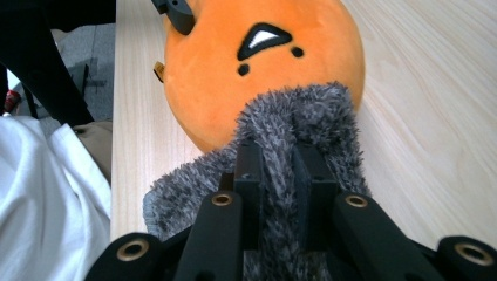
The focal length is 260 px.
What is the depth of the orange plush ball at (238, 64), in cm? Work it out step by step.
Actual size ~ 11.5 cm
Edges: (164, 86), (357, 30)
Size in pixels = sqrt((357 - 164)**2 + (86 - 30)**2) = 201 px
Depth = focal length * actual size / size in pixels = 260 * 11.5 / 201 = 14.9 cm
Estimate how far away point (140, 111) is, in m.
0.229
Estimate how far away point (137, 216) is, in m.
0.178
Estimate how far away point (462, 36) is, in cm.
23.5
